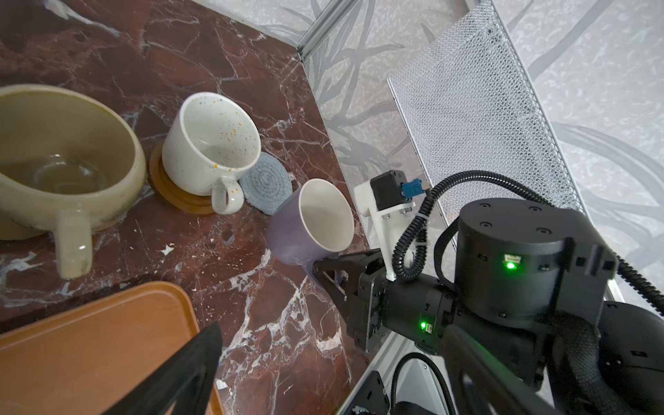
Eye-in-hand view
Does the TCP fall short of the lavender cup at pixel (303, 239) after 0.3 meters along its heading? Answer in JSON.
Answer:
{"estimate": false}
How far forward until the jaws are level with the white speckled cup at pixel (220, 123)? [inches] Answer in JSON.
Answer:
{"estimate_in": 10.2}
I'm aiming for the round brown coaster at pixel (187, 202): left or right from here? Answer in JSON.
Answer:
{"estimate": "left"}
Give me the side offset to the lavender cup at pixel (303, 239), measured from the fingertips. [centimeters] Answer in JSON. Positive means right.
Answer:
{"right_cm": -2.8}
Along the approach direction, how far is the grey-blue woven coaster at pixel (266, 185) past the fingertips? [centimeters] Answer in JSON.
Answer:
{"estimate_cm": 31.6}
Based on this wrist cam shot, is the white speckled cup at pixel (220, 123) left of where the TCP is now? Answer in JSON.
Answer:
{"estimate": true}
